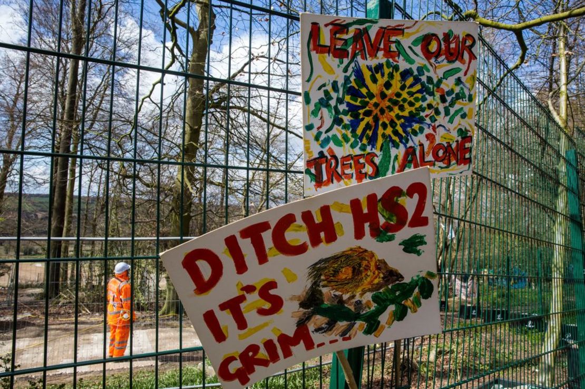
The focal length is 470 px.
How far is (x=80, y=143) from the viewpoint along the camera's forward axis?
71.4 inches

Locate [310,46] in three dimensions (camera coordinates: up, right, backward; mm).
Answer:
(700, 86, -2211)

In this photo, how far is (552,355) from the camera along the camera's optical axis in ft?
15.9

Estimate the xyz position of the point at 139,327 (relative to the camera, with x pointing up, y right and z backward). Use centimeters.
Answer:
(-164, -188, -577)

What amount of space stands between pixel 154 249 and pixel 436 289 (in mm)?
5042

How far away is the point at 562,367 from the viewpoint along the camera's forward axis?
5250 mm

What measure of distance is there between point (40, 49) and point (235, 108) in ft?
14.6

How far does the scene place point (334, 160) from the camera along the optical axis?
2.23m

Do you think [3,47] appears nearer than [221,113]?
Yes

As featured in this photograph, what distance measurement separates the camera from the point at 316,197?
5.99ft

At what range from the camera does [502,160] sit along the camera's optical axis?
371 cm

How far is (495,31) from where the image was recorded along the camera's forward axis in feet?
22.6

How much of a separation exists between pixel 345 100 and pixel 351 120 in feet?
0.34

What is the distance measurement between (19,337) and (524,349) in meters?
6.14

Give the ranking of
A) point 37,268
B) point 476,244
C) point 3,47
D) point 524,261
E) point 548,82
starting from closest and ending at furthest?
point 3,47
point 476,244
point 524,261
point 37,268
point 548,82

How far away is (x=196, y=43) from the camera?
4.76 meters

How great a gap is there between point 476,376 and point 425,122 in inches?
75.3

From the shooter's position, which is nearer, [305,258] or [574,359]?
[305,258]

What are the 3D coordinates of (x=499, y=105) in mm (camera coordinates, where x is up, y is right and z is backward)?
(714, 1653, -3727)

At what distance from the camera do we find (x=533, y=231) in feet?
14.7

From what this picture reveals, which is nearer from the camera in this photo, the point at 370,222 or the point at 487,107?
the point at 370,222

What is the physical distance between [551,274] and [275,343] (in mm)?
4305

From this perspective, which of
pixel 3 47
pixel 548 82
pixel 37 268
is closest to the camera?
pixel 3 47
